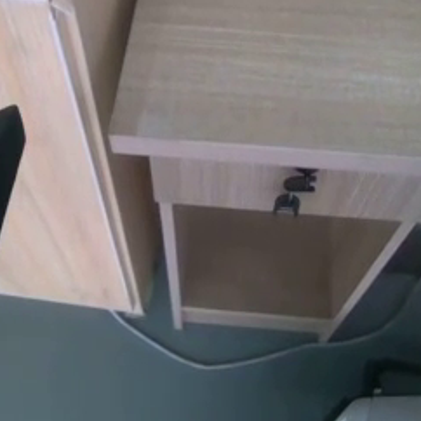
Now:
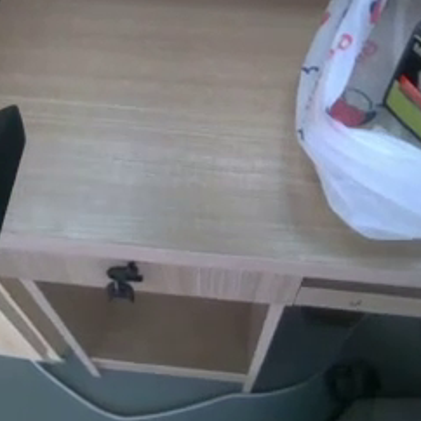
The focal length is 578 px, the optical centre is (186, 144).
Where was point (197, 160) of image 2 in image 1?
[364, 79]
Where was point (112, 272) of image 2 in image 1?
[288, 182]
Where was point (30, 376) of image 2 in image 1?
[114, 329]
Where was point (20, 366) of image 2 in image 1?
[102, 319]
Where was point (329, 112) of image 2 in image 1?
out of view
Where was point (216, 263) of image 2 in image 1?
[393, 167]
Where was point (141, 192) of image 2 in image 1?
[320, 105]
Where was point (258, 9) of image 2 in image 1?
out of view
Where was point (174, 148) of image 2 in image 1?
[342, 69]
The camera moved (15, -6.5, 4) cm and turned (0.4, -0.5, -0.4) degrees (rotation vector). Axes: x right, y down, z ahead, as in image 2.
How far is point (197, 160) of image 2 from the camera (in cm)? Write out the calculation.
Same point in image 1: (364, 79)
Lens distortion: small
Corrected for the turn = (364, 79) rotated by (-0.4, 0.5, 0.4) degrees = (370, 84)
Shift in x = 370 - 197 = 173 px
Pixels from centre = 370 - 186 = 184 px
Depth = (focal length * move right - pixels from centre * move ahead) / shift = (578 * 15 - 184 * 4) / 173 = (8670 - 736) / 173 = 7934 / 173 = 45.9 cm
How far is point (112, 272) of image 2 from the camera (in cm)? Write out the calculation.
Same point in image 1: (288, 182)
Lens distortion: small
Corrected for the turn = (288, 182) rotated by (-0.4, 0.5, 0.4) degrees = (293, 187)
Shift in x = 293 - 112 = 181 px
Pixels from centre = 293 - 186 = 107 px
Depth = (focal length * move right - pixels from centre * move ahead) / shift = (578 * 15 - 107 * 4) / 181 = (8670 - 428) / 181 = 8242 / 181 = 45.5 cm
